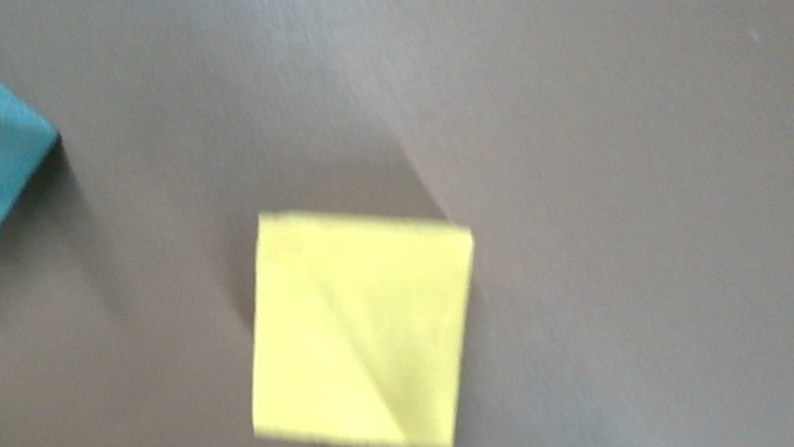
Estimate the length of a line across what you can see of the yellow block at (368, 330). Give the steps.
True size ~ 6.0 cm
Edge pixels: (255, 321), (462, 339)
Apparent size = sqrt((462 - 255)**2 + (339 - 321)**2) = 208 px
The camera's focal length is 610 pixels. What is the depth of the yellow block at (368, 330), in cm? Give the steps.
Depth = focal length * true size / apparent size = 610 * 6.0 / 208 = 17.6 cm
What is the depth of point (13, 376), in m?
0.25
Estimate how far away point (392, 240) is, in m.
0.17
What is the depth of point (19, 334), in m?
0.25
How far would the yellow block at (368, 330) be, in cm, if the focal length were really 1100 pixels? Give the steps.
Depth = focal length * true size / apparent size = 1100 * 6.0 / 208 = 31.7 cm
